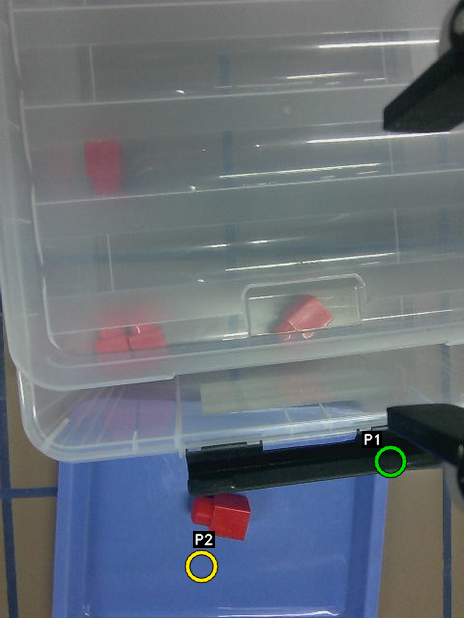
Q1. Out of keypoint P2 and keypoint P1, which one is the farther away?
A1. keypoint P2

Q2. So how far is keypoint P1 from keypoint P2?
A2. around 11.1 inches

